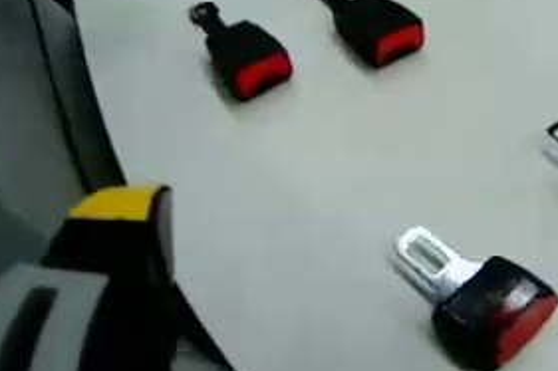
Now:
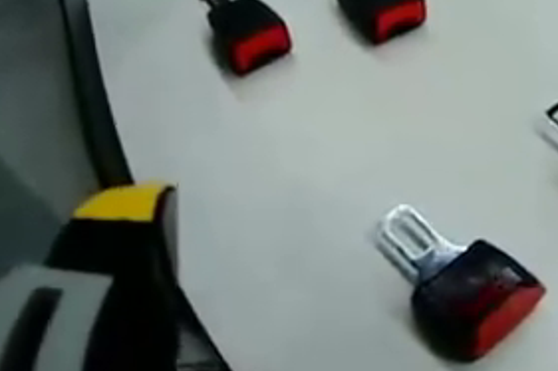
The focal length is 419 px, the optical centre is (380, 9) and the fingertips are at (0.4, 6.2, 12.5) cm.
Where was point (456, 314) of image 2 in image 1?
[477, 327]
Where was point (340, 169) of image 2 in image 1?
[350, 193]
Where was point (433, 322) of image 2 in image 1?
[454, 336]
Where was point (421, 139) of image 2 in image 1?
[428, 162]
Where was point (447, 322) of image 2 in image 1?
[468, 336]
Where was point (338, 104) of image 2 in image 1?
[342, 128]
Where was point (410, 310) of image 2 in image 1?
[430, 326]
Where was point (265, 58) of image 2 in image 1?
[266, 84]
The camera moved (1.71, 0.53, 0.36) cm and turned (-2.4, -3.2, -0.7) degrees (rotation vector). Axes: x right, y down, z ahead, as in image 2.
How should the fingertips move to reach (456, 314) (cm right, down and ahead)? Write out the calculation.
Same point in image 1: (477, 327)
Lens distortion: too large to triangulate
Estimated depth ≈ 14.1 cm
Right of the camera ≈ 3.2 cm
Down from the camera ≈ 13.0 cm
Offset = (right, down, depth) - fingertips = (3.2, 13.0, 14.1) - (0.4, 6.2, 12.5) = (2.8, 6.8, 1.6) cm
Between the fingers? no
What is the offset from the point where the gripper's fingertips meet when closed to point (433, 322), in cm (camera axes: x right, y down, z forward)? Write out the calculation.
Same point in image 1: (454, 336)
Lens distortion: too large to triangulate
Estimated depth ≈ 14.6 cm
Right of the camera ≈ 2.4 cm
Down from the camera ≈ 13.8 cm
Offset = (right, down, depth) - fingertips = (2.4, 13.8, 14.6) - (0.4, 6.2, 12.5) = (2.0, 7.6, 2.1) cm
Between the fingers? no
